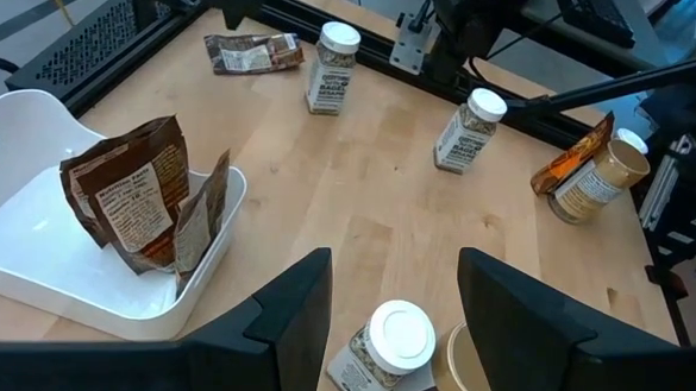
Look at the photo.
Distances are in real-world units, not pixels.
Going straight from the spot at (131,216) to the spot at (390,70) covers 45.1 centimetres.
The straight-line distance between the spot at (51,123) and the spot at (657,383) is 41.0 centimetres.
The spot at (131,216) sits 26.5 centimetres from the camera.
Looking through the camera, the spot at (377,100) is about 56.2 centimetres away.
